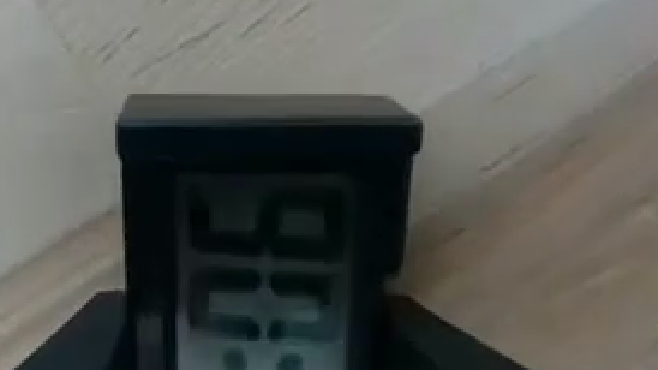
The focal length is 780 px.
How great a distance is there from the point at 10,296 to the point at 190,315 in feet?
0.101

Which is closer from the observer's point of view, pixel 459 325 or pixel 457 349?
pixel 457 349

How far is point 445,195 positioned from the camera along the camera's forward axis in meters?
0.104

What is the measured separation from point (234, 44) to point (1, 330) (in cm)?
5.3

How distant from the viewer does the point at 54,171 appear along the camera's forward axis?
10.0 cm

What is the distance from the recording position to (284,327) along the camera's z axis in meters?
0.095

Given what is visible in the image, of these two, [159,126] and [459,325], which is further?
[459,325]

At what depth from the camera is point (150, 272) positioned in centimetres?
9.1

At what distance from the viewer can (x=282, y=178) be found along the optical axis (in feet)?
0.299

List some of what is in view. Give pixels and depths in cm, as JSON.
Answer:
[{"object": "small black digital clock", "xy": [270, 332], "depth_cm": 9.5}]

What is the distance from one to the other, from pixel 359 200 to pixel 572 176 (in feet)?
0.096

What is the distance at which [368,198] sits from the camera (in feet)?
0.304

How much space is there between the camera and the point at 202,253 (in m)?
0.092

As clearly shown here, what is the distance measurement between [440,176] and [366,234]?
0.015 meters

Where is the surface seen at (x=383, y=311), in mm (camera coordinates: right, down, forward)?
(6, 16, 99)

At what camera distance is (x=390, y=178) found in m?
0.092

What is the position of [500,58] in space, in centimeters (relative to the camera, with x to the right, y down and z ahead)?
(2.0, -1.5, 10.0)
